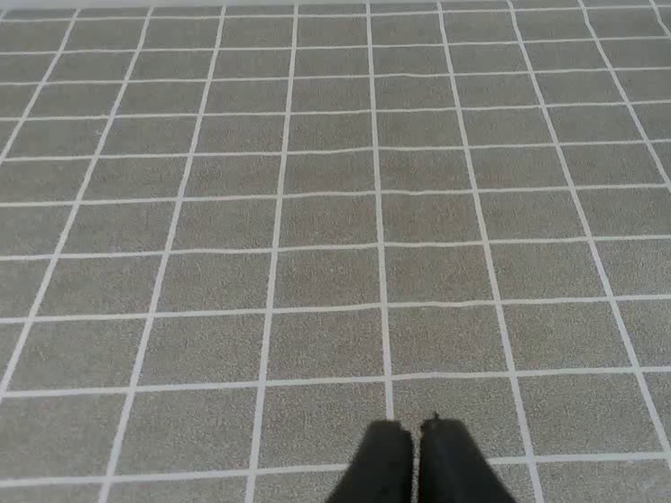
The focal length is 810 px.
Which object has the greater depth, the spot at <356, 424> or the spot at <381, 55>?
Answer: The spot at <381, 55>
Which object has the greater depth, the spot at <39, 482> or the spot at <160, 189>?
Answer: The spot at <160, 189>
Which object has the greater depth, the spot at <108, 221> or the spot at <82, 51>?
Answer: The spot at <82, 51>
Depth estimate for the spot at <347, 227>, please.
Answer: 37.9 cm
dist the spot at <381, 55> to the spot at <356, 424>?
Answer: 27.6 cm
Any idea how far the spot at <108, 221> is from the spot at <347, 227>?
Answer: 11.1 cm
